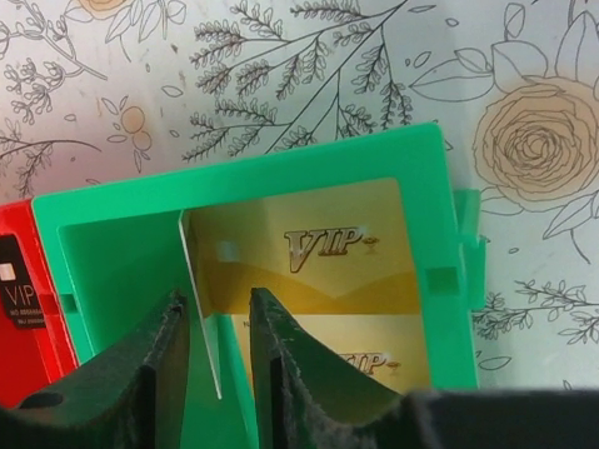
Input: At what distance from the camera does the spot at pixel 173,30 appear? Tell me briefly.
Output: 21.4cm or so.
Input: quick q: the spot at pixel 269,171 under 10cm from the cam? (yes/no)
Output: No.
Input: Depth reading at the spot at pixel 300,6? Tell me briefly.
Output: Roughly 19.6cm from the viewpoint.
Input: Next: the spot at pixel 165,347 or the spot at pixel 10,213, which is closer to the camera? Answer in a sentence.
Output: The nearer one is the spot at pixel 165,347.
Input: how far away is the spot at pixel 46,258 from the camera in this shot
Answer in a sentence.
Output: That's 16.0cm.
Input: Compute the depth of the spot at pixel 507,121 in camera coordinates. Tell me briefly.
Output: 18.7cm or so.
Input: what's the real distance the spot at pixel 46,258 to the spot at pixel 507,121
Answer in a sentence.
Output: It comes to 15.4cm.
